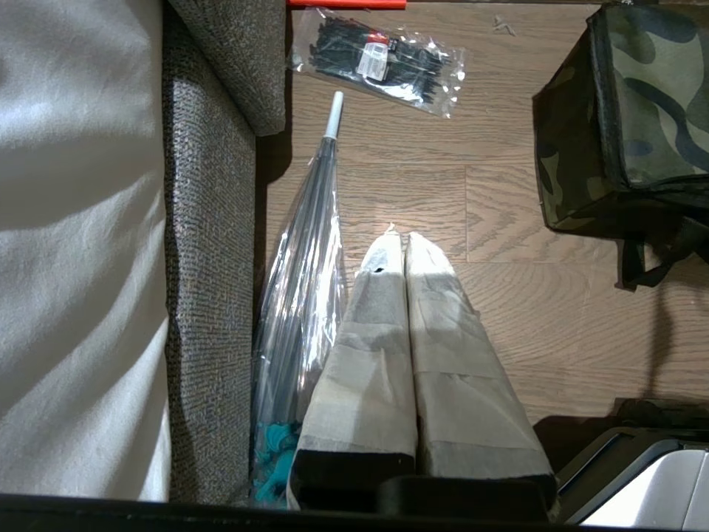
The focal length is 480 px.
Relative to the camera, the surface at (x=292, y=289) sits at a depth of 23.6 in.
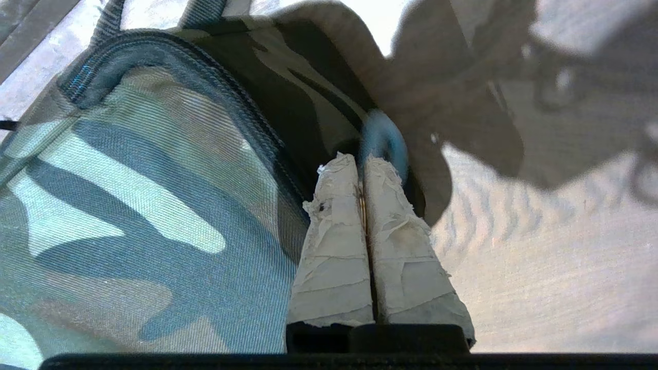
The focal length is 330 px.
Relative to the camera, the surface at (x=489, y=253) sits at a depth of 12.6 in.
